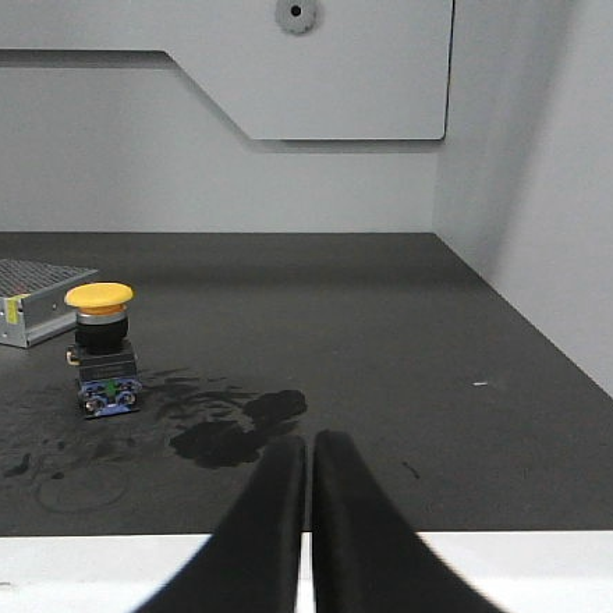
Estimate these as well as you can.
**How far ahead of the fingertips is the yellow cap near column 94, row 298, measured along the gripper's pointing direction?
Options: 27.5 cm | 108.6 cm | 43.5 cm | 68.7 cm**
27.5 cm

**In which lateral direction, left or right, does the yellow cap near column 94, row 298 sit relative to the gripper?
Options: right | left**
left

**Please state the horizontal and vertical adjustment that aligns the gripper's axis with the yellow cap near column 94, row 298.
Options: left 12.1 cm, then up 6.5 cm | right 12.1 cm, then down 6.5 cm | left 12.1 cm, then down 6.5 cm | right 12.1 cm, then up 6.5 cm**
left 12.1 cm, then down 6.5 cm

